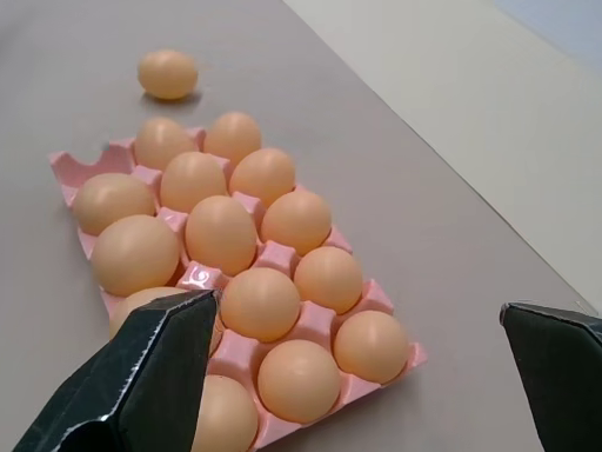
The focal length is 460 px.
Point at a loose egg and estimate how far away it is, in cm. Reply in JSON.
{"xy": [167, 73], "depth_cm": 38.8}
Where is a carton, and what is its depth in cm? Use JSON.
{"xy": [106, 160], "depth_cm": 31.5}
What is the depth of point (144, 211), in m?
0.279
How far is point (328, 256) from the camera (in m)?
0.264
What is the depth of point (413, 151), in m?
0.442
